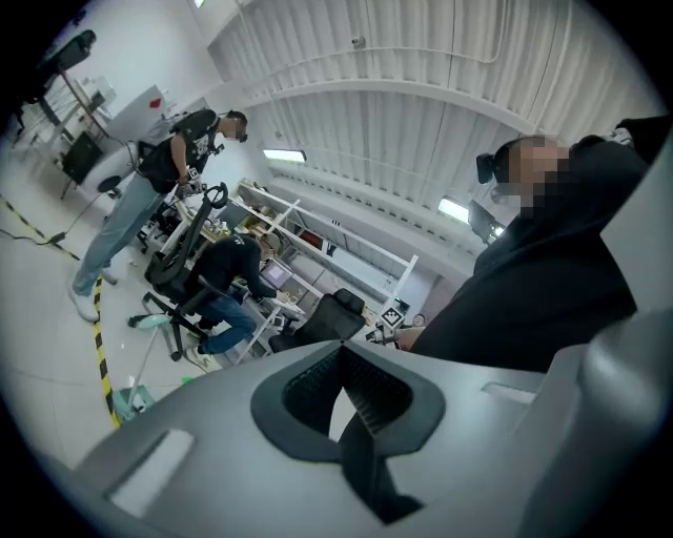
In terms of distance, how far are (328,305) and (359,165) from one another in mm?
2291

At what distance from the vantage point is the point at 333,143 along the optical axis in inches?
88.87

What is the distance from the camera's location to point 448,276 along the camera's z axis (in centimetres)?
259.8

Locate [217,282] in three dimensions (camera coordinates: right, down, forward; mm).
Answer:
(-833, 107, 933)

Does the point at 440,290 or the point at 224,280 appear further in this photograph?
the point at 440,290

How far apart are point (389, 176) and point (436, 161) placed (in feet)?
2.58

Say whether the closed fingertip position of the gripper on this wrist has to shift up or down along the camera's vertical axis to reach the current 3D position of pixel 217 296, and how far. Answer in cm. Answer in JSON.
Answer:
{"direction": "down", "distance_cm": 15.7}

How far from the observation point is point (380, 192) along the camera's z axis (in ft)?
8.54

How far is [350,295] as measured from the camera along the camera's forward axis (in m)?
1.73

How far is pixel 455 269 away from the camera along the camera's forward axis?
232.3 cm

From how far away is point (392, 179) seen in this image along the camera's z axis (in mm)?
2234

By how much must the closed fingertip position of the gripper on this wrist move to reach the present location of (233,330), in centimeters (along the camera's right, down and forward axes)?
(-81.9, 44.5, 94.4)

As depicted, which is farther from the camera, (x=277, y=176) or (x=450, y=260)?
(x=277, y=176)

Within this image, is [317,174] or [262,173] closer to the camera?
[317,174]

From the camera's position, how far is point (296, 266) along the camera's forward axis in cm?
411.6

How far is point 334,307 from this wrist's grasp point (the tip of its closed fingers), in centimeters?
160.4

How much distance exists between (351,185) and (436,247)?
192.4 cm

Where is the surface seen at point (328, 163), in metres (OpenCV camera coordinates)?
(-0.191, -2.006, 2.754)

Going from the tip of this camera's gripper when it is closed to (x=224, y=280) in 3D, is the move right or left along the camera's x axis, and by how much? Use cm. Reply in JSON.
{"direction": "left", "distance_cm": 81.3}

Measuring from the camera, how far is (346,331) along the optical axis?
154.0cm

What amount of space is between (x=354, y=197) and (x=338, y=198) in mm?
397

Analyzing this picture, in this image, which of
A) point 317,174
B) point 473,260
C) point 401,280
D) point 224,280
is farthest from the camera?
point 317,174

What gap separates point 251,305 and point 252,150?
356.9 cm

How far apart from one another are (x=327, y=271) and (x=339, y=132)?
2.94 metres

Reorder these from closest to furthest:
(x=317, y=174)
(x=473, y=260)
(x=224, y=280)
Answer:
(x=224, y=280) → (x=473, y=260) → (x=317, y=174)

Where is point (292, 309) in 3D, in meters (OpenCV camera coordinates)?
(-0.445, 0.419, 1.483)

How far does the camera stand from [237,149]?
269.9cm
